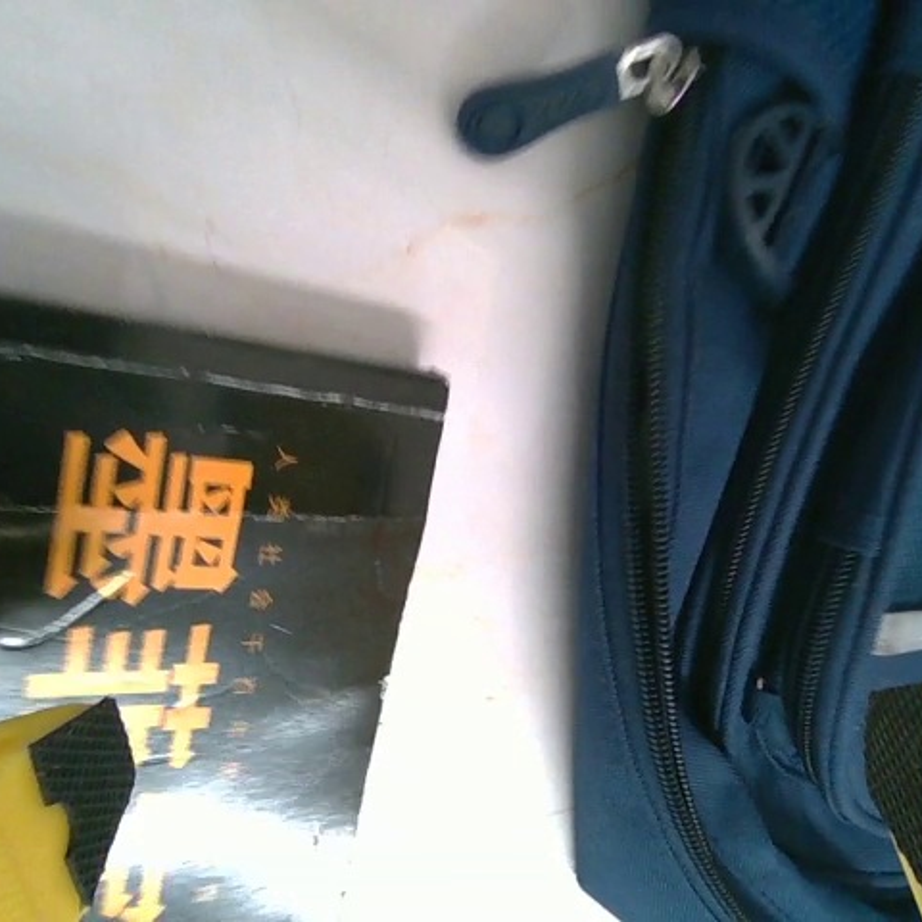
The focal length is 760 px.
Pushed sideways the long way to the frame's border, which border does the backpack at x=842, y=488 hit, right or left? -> left
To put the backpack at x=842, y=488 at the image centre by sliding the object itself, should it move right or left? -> left
